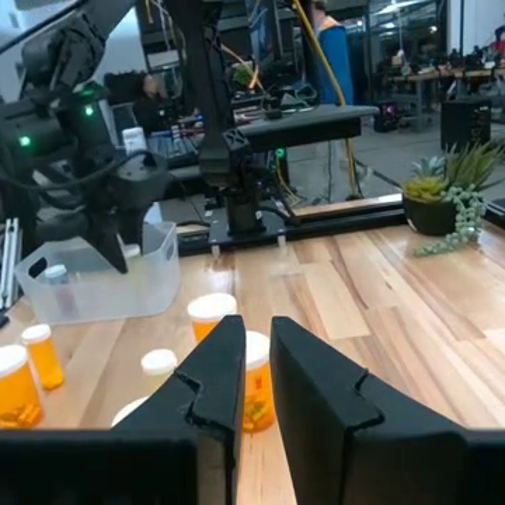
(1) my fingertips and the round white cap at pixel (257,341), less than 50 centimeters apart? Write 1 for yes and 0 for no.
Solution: 1
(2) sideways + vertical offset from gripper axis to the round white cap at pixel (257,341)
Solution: 1.8 centimeters to the right; 13.0 centimeters down
